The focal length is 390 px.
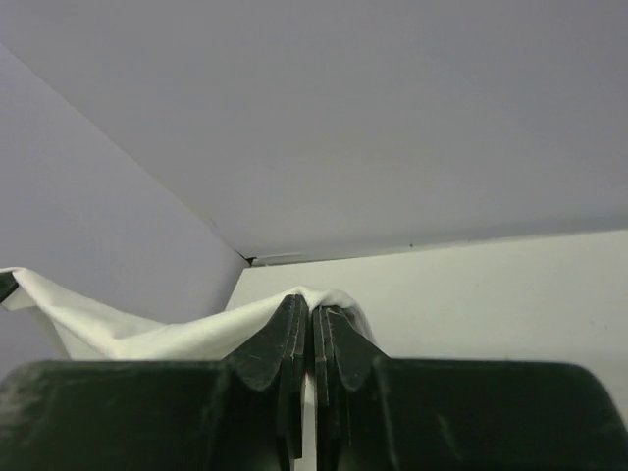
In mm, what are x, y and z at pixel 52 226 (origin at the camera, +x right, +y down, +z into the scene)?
(-540, -17, 796)

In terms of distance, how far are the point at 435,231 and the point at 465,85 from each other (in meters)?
0.341

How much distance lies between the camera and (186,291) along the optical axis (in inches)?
40.60

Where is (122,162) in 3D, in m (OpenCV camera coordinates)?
(-0.457, -0.173, 0.924)

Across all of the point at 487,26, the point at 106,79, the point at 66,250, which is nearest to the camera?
the point at 487,26

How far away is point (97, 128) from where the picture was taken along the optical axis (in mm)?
881

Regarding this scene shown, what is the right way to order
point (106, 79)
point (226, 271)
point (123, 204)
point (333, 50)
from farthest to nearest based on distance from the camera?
point (226, 271)
point (123, 204)
point (106, 79)
point (333, 50)

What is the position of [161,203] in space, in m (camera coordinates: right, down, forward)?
(-0.390, -0.079, 0.998)

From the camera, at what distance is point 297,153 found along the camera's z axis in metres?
0.739

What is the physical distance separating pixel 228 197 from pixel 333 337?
0.877 metres

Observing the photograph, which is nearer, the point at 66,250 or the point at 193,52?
the point at 193,52

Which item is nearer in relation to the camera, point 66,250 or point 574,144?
point 574,144

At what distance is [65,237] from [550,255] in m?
0.943

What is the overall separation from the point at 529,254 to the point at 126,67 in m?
0.793

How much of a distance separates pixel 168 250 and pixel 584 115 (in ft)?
2.976

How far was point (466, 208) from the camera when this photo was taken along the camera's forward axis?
2.352 feet

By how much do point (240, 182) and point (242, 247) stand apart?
12.16 inches

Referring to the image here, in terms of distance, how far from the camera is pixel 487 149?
0.597 meters

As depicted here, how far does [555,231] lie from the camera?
0.689m

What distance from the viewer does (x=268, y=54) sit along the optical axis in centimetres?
57.9

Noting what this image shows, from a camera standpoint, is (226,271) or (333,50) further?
(226,271)

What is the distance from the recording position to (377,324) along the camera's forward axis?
74.8cm

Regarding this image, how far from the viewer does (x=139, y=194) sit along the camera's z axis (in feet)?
3.129
